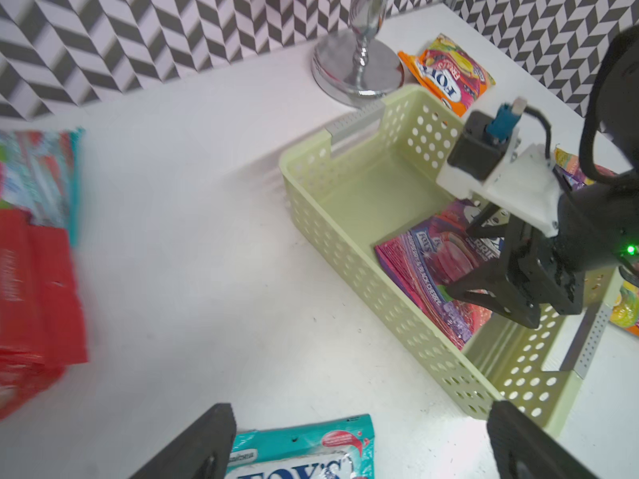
Input: To get to the basket near (x=362, y=172), does the teal mint bag near (x=327, y=450) need to travel up or down in the frame?
Output: Up.
Input: Would a robot that picked up the basket near (x=362, y=172) and carried it to the teal mint bag near (x=327, y=450) need to move it farther from the camera or closer to the camera?
Output: Closer.
Input: Judging by the picture, is the gripper right of the teal mint bag near (x=327, y=450) or left of it?
Output: Right.
Input: Should the gripper translate right or left in the image frame to increase separation from the basket near (x=362, y=172)?
Output: Left.
